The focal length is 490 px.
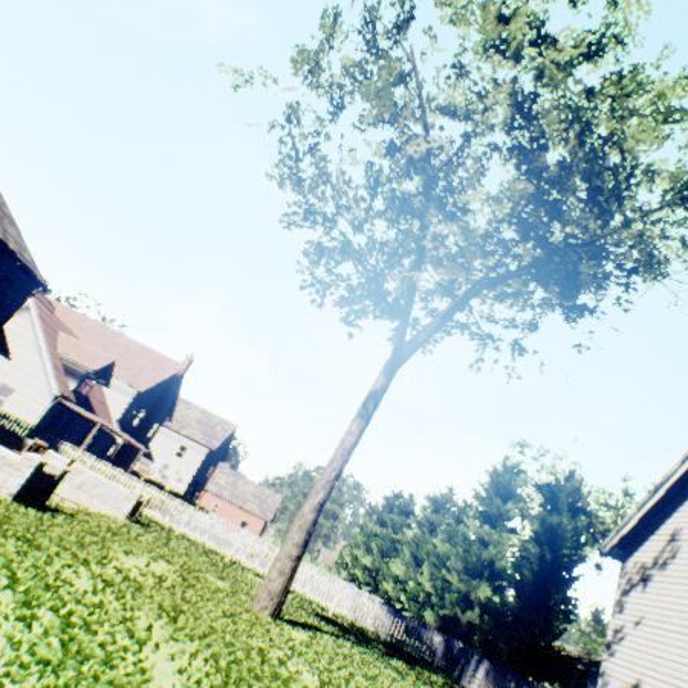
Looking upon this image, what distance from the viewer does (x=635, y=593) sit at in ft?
46.5

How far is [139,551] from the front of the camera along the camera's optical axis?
13.3 m

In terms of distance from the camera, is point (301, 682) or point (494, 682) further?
point (494, 682)

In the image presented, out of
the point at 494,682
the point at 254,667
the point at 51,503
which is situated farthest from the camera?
the point at 494,682

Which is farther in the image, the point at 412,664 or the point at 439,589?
the point at 439,589

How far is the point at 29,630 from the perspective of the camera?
19.1 feet

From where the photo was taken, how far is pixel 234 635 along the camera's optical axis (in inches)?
371

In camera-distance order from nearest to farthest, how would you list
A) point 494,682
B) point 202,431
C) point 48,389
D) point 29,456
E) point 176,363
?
point 29,456 → point 494,682 → point 48,389 → point 176,363 → point 202,431

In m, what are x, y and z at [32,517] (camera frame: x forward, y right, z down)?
(10.42, -6.28, 3.50)

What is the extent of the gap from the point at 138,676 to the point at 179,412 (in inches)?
2292

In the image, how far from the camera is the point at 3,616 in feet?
19.3

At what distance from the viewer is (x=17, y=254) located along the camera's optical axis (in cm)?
2159

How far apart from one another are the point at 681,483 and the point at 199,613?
1346 centimetres

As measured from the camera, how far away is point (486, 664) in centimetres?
1863

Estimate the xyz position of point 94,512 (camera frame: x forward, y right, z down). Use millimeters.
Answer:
(15786, -7683, 5193)

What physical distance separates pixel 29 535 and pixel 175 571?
4823 millimetres

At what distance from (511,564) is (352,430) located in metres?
17.8

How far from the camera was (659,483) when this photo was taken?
14.3 m

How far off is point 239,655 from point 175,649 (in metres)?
1.22

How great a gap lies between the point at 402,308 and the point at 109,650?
11377 mm

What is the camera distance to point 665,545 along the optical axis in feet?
45.4

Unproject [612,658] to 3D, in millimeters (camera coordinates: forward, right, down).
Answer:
(13980, 7715, 8952)
